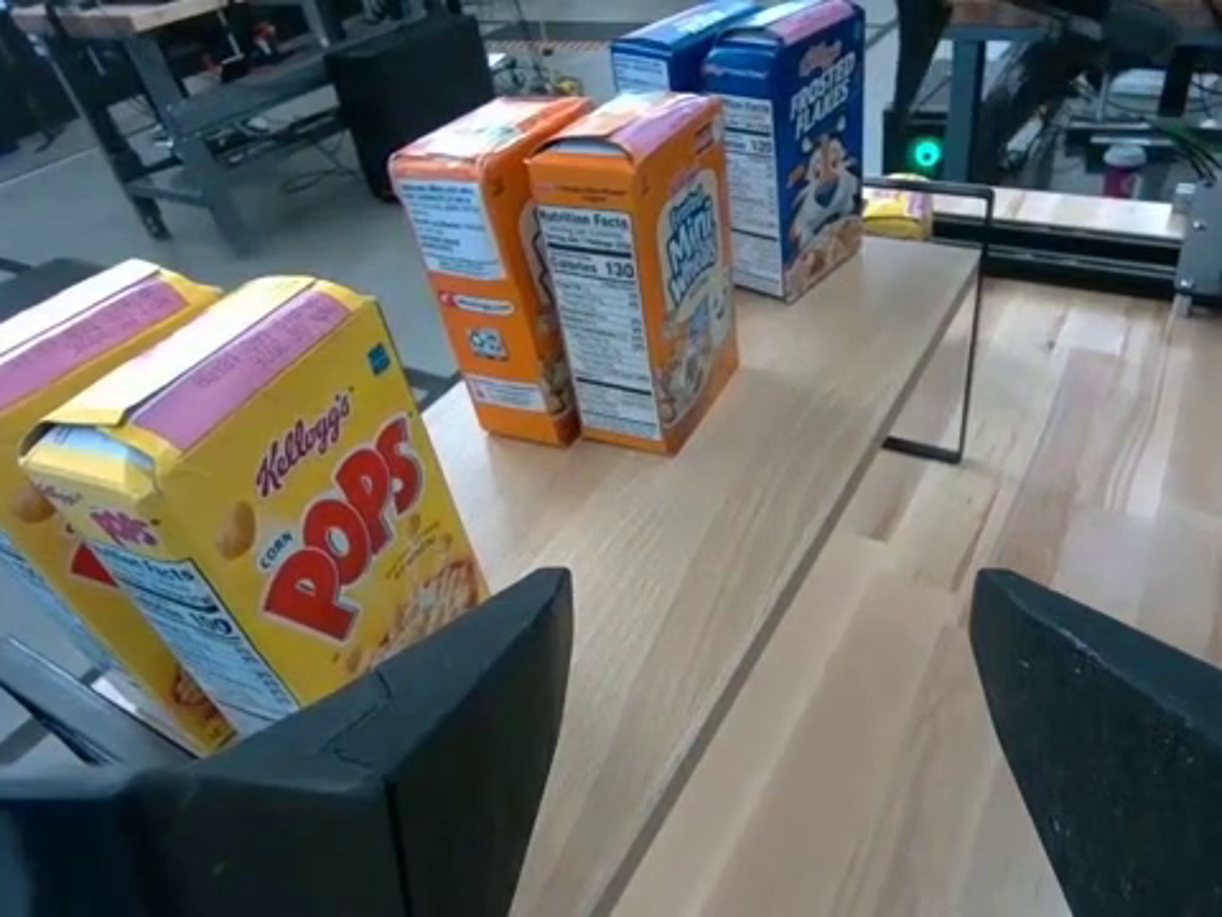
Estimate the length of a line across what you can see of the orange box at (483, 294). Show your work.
Real size ≈ 12.4 cm
Opposite edges: (479, 421), (491, 102)
Apparent size = √((491 - 479)² + (421 - 102)²) = 319 px
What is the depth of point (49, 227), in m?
3.559
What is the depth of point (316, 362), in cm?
19.2
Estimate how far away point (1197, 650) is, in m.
0.407
